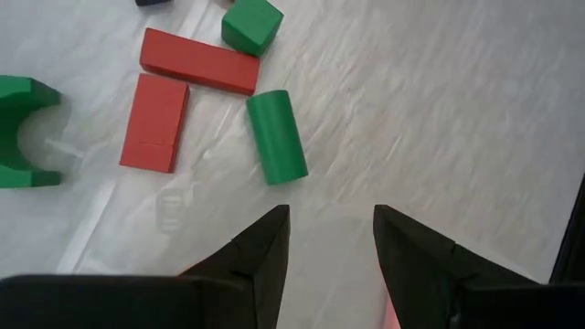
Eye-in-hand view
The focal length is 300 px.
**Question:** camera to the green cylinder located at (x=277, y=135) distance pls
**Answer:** That's 19.7 centimeters.

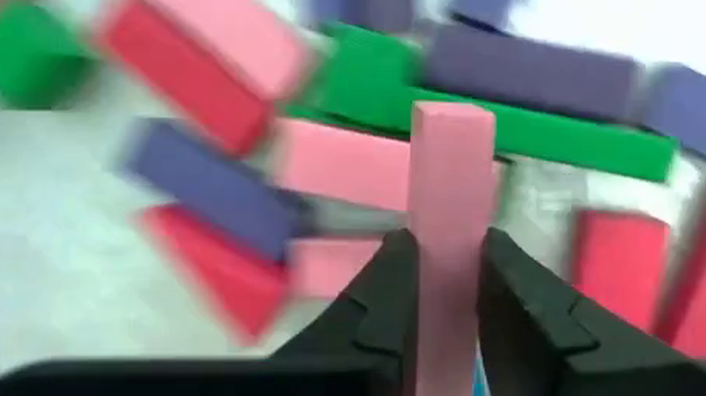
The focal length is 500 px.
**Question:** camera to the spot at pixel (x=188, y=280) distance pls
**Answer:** That's 22.8 centimeters.

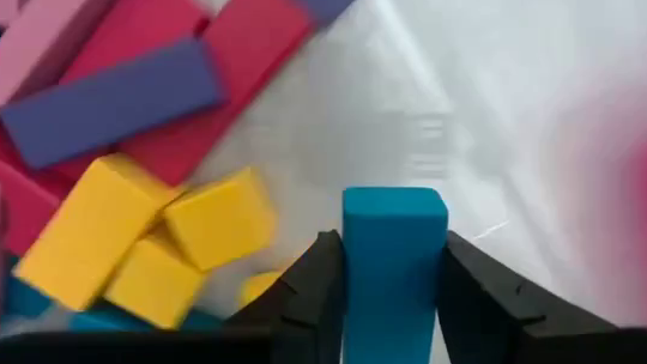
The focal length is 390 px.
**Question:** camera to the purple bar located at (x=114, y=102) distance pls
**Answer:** That's 15.1 centimeters.

